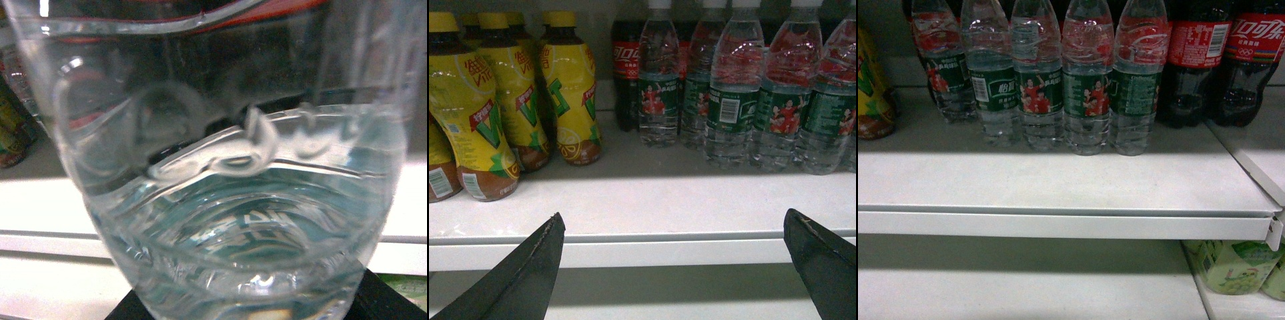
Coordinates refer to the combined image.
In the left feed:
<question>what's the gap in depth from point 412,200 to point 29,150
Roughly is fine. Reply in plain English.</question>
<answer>Measured from the camera, point 29,150 sits behind point 412,200 by 319 millimetres.</answer>
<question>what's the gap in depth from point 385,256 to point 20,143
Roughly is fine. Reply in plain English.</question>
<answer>Measured from the camera, point 20,143 sits behind point 385,256 by 302 millimetres.</answer>
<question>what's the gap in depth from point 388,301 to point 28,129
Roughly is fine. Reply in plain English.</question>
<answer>Measured from the camera, point 28,129 sits behind point 388,301 by 500 millimetres.</answer>
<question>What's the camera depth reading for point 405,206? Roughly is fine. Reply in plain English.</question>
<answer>The camera is separated from point 405,206 by 248 millimetres.</answer>
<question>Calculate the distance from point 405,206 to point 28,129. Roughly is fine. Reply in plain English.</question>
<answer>The real-world distance between point 405,206 and point 28,129 is approximately 673 millimetres.</answer>
